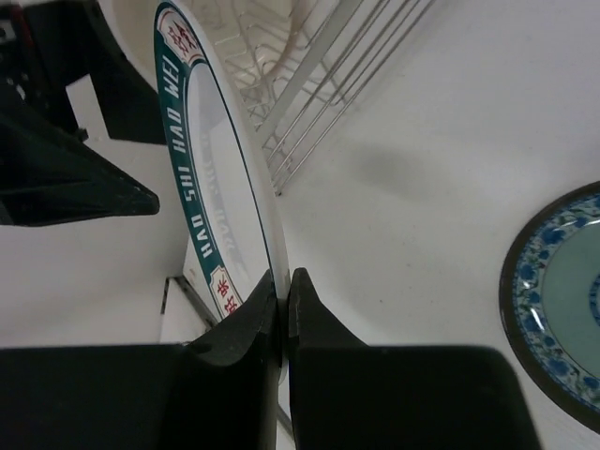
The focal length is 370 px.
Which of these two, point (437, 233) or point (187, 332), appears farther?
point (187, 332)

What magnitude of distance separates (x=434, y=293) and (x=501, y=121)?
0.145m

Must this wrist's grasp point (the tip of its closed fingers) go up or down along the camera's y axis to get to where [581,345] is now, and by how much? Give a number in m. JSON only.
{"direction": "down", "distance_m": 0.053}

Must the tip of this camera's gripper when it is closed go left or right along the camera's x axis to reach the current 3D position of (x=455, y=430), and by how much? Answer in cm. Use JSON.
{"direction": "right", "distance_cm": 1.7}

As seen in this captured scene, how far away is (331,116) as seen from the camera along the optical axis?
0.414 meters

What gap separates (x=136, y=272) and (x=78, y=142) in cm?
62.3

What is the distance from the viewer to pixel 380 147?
0.361 metres

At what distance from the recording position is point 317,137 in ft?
1.419

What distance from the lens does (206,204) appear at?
0.235m

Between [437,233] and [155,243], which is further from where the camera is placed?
[155,243]

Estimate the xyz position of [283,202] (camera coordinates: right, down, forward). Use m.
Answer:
(-0.024, -0.032, 0.483)

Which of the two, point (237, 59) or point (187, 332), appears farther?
point (187, 332)

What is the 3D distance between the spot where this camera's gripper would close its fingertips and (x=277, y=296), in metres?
0.039

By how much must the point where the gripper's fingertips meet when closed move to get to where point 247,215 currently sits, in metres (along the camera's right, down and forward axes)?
(-0.025, -0.026, 0.057)

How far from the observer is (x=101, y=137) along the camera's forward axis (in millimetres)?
640

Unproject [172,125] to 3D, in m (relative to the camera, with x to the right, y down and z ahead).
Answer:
(-0.076, -0.060, 0.216)

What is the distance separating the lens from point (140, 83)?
10.66 inches

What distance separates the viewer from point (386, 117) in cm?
35.4

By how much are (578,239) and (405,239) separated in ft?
0.442

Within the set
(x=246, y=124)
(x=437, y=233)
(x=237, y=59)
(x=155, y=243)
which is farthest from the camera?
(x=155, y=243)

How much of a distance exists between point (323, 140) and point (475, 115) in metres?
0.176

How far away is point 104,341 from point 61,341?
81 mm

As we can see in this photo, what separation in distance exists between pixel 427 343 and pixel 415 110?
0.677 ft

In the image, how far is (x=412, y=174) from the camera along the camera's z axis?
33.2 cm

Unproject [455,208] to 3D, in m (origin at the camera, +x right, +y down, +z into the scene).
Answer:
(0.125, -0.016, 0.300)

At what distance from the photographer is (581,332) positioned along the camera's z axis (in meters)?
0.226

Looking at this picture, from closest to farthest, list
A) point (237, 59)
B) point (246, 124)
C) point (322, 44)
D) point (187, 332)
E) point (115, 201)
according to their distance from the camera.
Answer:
point (246, 124), point (115, 201), point (322, 44), point (237, 59), point (187, 332)
